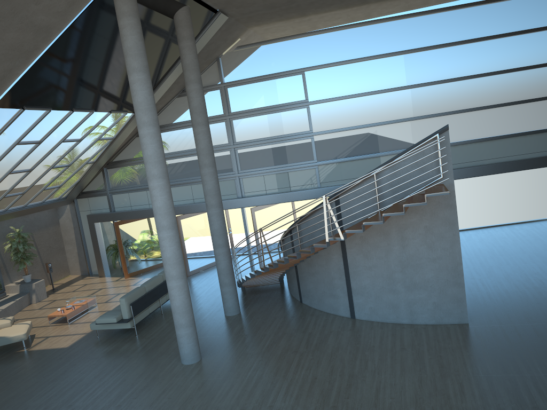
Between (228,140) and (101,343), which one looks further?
(228,140)

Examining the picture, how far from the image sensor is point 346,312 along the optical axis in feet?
32.2

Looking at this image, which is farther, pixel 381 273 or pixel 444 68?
pixel 444 68

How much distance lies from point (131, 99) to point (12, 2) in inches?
223

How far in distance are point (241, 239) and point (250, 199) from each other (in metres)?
5.70

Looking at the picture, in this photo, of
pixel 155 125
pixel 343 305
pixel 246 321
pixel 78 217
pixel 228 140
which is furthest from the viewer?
pixel 78 217

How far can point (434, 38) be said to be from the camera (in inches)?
520

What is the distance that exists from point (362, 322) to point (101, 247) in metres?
10.8

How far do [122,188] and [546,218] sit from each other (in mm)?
14056

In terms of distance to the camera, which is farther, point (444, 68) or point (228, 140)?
point (228, 140)

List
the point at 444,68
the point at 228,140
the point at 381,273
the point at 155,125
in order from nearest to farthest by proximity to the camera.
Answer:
the point at 155,125
the point at 381,273
the point at 444,68
the point at 228,140

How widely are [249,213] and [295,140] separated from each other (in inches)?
535

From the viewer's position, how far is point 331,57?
13.5 m

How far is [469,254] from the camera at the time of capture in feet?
42.3

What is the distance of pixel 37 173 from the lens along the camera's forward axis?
42.7 ft

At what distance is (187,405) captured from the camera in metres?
7.31

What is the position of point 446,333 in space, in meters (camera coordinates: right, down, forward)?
(3.08, 2.28, 8.41)

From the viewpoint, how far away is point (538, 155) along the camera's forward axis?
13367mm

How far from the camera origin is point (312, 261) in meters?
10.3

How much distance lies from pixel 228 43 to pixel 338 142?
14.1 feet

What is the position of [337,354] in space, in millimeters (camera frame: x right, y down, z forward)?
(1113, 2604, 8262)

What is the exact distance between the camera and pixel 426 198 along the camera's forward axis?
23.8 feet

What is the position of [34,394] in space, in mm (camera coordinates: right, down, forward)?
(-4281, 3399, 8503)
